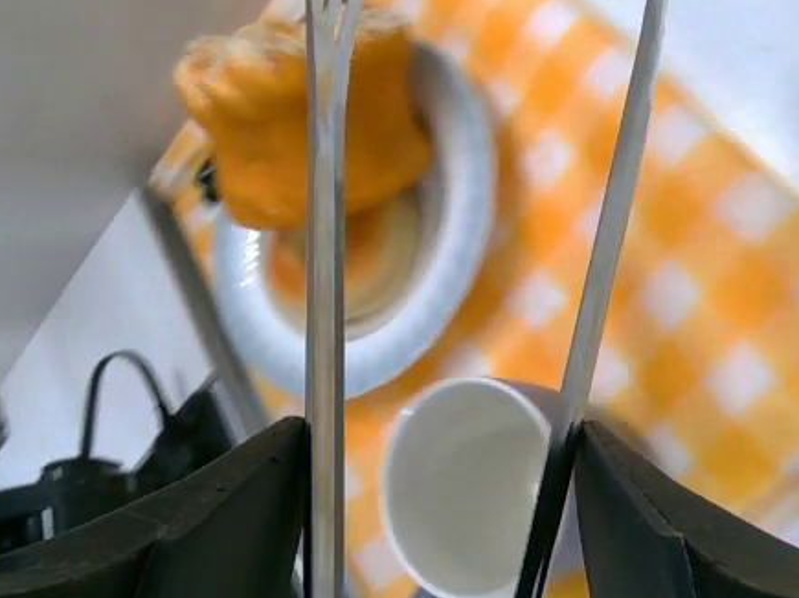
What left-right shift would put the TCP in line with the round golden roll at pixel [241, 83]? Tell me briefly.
Maybe 97 mm left.
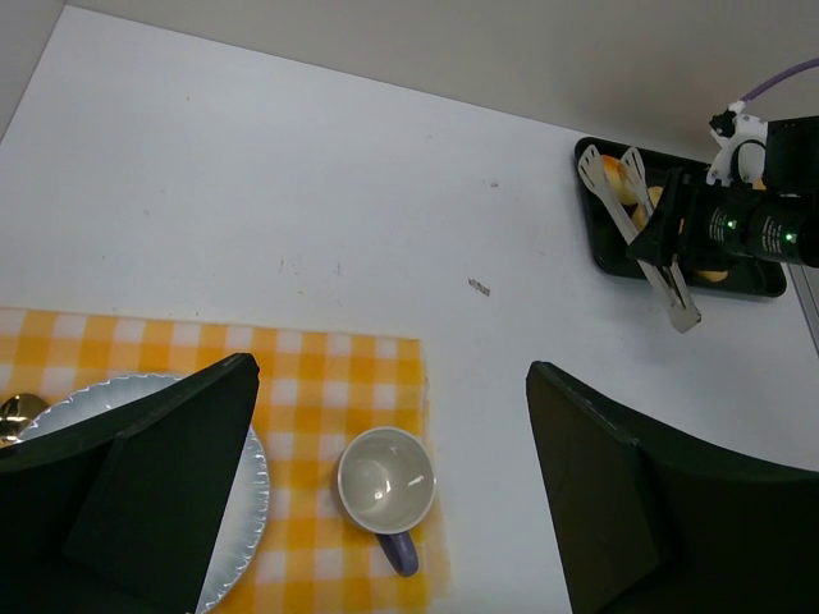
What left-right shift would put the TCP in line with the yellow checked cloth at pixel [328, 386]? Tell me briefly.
Maybe 77 mm left.
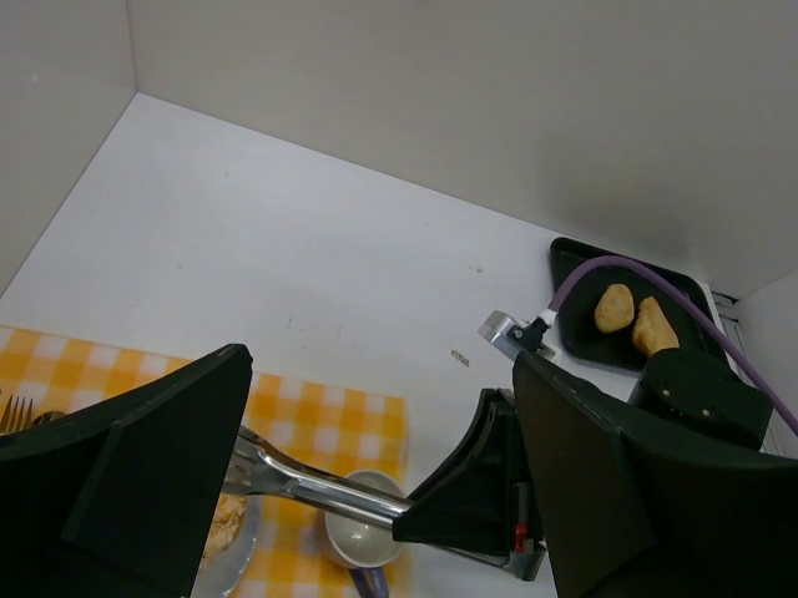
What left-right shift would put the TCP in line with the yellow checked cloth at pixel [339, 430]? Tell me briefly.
Maybe 63 mm left.
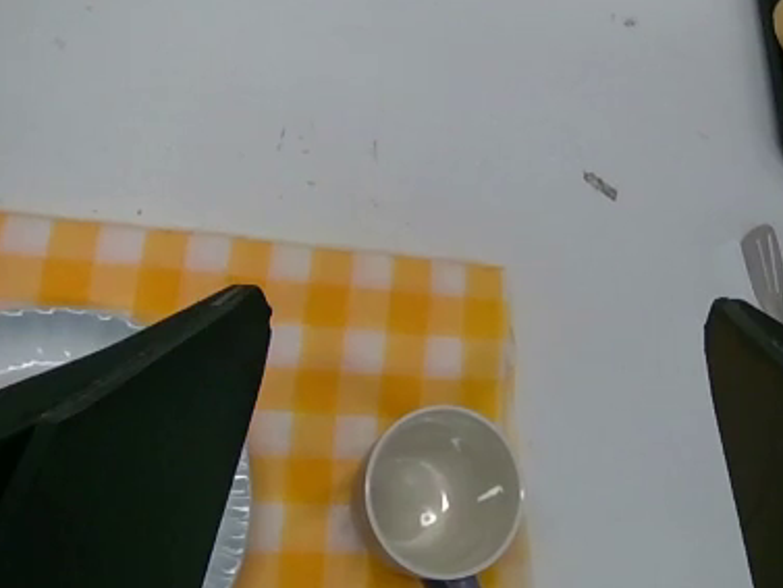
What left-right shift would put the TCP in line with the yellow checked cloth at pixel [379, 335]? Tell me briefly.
Maybe 80 mm left.
